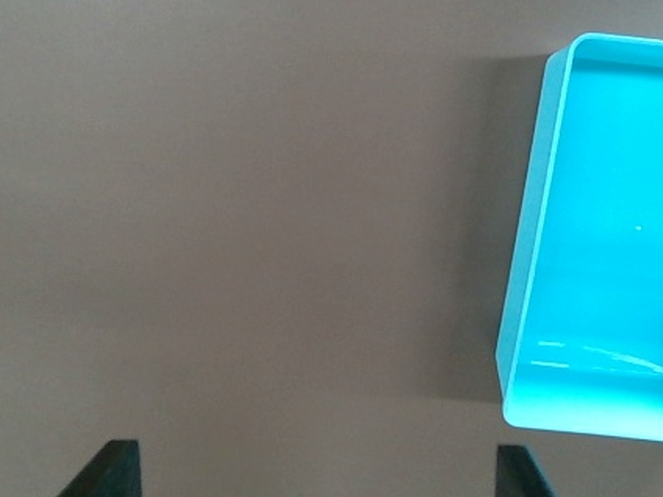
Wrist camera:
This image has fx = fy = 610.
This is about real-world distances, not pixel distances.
Going straight from point [17, 80] to point [543, 463] covers 64.1cm.
The estimated distance from point [149, 400] to point [261, 46] is 37.9cm.
Measured from the camera, point [149, 400] is 64.7cm away.
In this image, the depth of point [426, 268] is roughly 58.1cm.
The camera's distance to point [543, 463] comes out to 62.8cm.
From the lens, point [17, 80] is about 56.6cm away.
The camera sees point [182, 249] at a depth of 59.7cm.
From where the picture was taken, point [361, 136] is about 55.3cm away.
